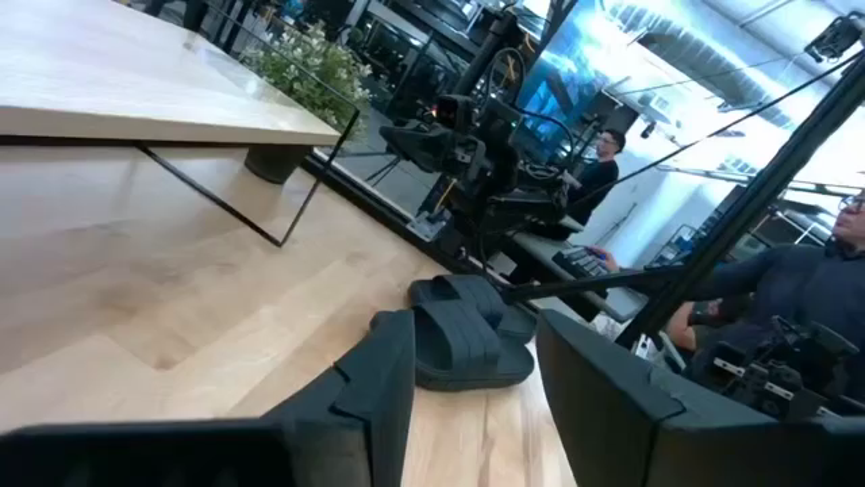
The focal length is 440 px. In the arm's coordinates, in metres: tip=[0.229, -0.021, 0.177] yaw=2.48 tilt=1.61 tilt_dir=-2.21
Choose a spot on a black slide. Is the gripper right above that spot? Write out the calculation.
Black slide: pixel (469, 359)
Where the gripper would land: below the image
Offset right in the image ≈ 0.130 m
Offset up in the image ≈ 0.299 m
Image right, in the arm's axes = (cos(yaw), sin(yaw)) = (cos(2.48), sin(2.48)) = (-0.789, 0.614)
Image up, in the arm's axes = (-sin(yaw), cos(yaw)) = (-0.614, -0.789)
Move = offset right * image right + offset up * image up = 0.130 * (-0.789, 0.614) + 0.299 * (-0.614, -0.789) = (-0.286, -0.156) m
New position = tip + move = (0.229, -0.021) + (-0.286, -0.156) = (-0.057, -0.177) m
Length of the move = sqrt((-0.286)^2 + (-0.156)^2) = 0.326 m
Lined up (within 0.02 m)? 0.326 >= 0.02, so no
